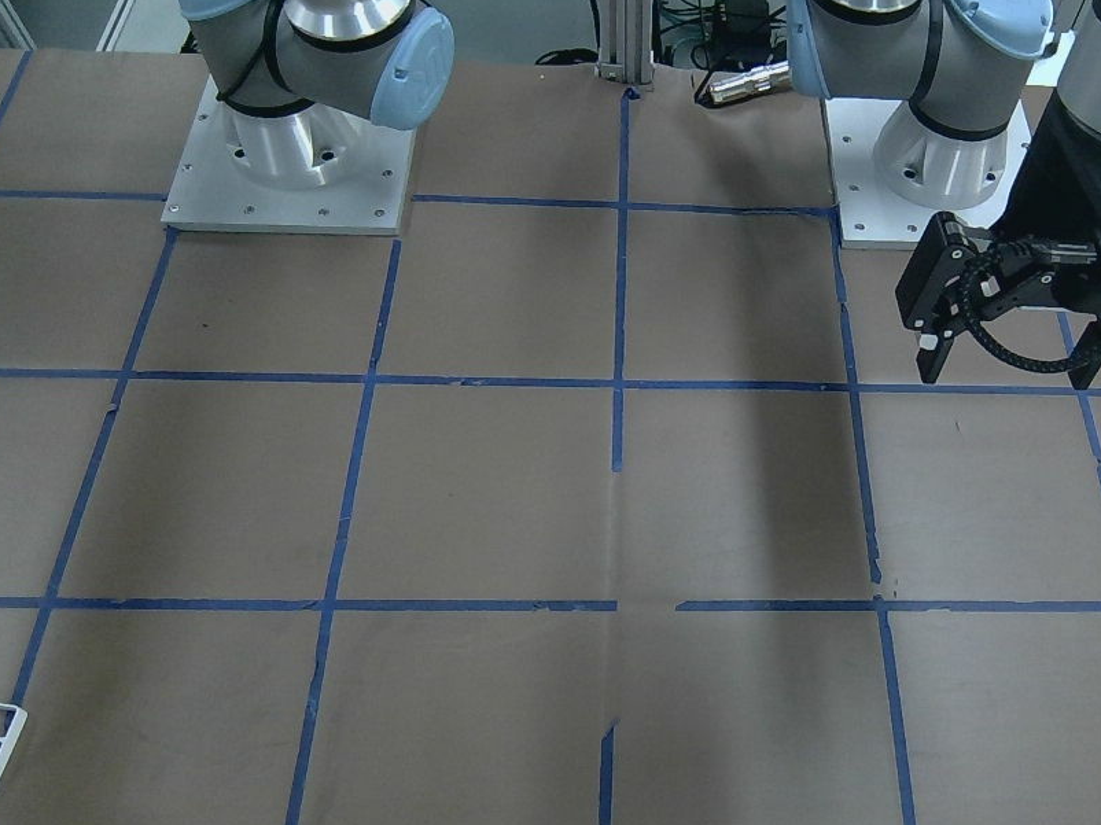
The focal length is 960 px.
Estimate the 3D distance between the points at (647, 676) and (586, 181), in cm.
58.5
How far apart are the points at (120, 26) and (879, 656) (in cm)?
237.7
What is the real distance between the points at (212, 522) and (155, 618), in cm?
9.6
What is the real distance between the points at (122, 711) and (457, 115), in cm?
74.4
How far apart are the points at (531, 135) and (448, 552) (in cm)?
54.7
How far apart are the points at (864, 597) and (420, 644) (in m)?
0.394
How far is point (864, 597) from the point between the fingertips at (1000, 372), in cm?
35.0
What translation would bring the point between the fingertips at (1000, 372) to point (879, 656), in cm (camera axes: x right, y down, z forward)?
-1.8, 22.3, 27.4
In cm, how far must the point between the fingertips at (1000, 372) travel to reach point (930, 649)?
35.5
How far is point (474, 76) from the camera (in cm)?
118.4
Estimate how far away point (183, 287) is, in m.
1.002
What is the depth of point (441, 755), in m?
0.780
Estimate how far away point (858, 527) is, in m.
0.903
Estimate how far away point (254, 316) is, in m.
0.987
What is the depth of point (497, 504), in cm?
89.8
